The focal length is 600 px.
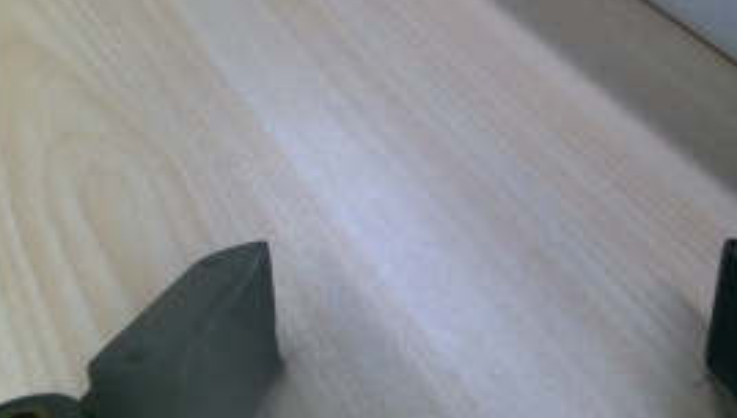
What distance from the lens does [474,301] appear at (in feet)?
0.352

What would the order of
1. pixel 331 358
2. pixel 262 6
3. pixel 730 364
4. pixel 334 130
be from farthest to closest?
1. pixel 262 6
2. pixel 334 130
3. pixel 331 358
4. pixel 730 364

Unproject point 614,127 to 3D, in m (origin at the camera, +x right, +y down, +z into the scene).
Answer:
(0.053, -0.017, 0.124)

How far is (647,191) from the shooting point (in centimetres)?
11.5

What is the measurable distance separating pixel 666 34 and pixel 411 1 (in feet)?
0.205

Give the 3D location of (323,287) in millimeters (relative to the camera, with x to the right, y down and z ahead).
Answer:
(-8, 15, 113)

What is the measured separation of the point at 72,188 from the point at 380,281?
0.069m

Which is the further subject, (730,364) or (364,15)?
(364,15)

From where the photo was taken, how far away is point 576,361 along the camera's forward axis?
0.099 meters

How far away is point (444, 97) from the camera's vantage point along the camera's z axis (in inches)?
5.28

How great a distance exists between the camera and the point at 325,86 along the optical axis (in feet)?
0.459

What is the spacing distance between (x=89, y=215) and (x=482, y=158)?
0.081 meters

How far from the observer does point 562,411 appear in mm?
95

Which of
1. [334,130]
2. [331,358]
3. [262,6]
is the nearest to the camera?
[331,358]

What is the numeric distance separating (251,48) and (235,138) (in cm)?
2.8

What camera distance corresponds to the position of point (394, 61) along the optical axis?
5.58 inches

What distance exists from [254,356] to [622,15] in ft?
0.386

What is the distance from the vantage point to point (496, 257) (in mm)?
111

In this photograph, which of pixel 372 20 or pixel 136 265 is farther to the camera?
pixel 372 20

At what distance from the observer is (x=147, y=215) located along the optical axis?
12.6 centimetres

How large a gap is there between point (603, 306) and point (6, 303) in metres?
0.111

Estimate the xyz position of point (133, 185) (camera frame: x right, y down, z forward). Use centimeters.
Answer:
(-4.8, -0.5, 13.1)

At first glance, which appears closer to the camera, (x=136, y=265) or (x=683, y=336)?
(x=683, y=336)
